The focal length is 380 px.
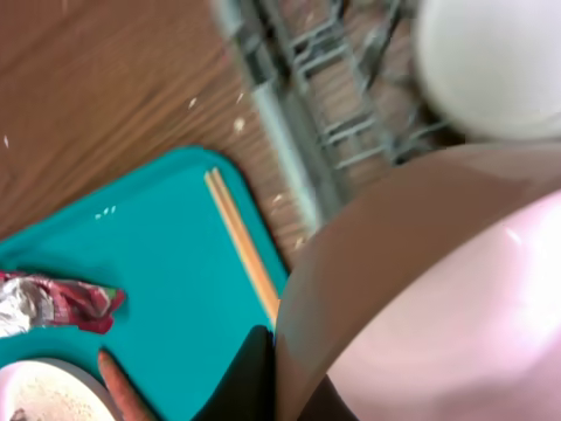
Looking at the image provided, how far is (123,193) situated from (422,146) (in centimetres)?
24.9

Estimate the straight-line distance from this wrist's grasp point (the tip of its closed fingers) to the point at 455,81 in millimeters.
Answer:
156

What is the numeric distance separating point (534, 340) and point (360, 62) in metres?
0.202

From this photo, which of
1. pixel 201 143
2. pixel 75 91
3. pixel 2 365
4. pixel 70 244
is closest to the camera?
pixel 201 143

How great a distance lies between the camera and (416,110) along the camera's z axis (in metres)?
0.257

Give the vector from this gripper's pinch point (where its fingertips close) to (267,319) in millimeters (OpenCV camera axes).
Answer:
(-10, 58, 225)

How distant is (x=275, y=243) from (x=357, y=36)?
0.541 feet

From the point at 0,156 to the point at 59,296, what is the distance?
0.154 metres

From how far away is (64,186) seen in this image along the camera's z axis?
1.162ft

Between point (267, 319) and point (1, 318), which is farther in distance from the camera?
point (1, 318)

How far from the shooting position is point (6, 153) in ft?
1.200

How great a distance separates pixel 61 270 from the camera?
36.9cm

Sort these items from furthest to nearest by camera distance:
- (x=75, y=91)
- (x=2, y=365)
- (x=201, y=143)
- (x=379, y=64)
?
(x=2, y=365), (x=75, y=91), (x=201, y=143), (x=379, y=64)

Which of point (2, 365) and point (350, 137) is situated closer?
point (350, 137)

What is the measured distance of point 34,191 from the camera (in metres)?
0.365

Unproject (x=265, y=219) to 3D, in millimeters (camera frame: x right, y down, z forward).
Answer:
(-12, 7, 308)

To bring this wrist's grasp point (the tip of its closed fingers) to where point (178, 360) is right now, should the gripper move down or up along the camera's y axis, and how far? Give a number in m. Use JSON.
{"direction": "down", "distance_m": 0.105}

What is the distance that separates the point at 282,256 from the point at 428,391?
0.614 ft

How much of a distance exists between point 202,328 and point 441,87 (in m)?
0.269

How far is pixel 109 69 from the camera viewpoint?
32.1 cm

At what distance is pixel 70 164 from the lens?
0.349m

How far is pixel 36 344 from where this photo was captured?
0.396 m

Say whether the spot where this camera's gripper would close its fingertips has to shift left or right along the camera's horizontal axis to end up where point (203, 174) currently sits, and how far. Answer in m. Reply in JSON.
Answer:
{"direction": "left", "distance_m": 0.061}

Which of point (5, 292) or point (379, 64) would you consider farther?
point (5, 292)

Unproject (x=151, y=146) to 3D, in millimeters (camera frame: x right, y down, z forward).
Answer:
(-111, -55, 324)

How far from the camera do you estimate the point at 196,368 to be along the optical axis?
34.8cm

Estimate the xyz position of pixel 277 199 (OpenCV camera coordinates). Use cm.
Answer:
(-0.2, -0.9, 30.3)
